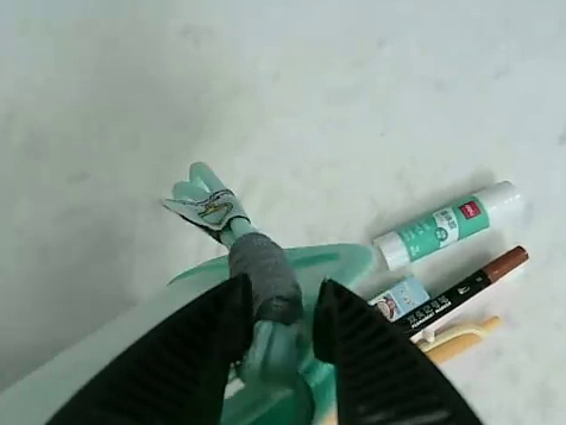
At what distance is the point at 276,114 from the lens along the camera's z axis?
0.934 feet

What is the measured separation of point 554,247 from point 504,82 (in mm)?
93

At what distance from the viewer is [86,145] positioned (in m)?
0.29

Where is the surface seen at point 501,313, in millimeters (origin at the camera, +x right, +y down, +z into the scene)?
(117, 54, 286)

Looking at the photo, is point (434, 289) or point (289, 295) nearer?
point (289, 295)

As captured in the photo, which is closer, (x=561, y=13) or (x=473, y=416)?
(x=473, y=416)

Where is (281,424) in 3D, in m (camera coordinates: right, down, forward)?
(0.000, 0.050, 0.128)

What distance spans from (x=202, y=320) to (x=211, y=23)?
0.21 metres

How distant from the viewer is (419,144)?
0.939 ft

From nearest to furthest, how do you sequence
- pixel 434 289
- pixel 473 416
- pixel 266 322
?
pixel 473 416 < pixel 266 322 < pixel 434 289

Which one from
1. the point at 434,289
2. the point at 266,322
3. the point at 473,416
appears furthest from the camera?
the point at 434,289

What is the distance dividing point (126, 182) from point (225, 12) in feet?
0.34

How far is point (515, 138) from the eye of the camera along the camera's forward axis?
290 millimetres

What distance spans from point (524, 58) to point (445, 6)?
5.2 cm

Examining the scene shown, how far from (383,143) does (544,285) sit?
115mm

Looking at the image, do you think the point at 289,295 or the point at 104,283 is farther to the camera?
the point at 104,283

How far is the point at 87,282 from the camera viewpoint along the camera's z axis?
0.944 feet

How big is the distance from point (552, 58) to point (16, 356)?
1.089ft

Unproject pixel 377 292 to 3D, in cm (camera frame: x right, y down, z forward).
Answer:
(4.9, 4.2, 27.8)

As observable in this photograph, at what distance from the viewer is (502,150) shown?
0.948 feet

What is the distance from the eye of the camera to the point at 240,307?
0.407ft

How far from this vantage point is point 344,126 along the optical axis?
0.28 metres

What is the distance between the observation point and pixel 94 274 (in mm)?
288
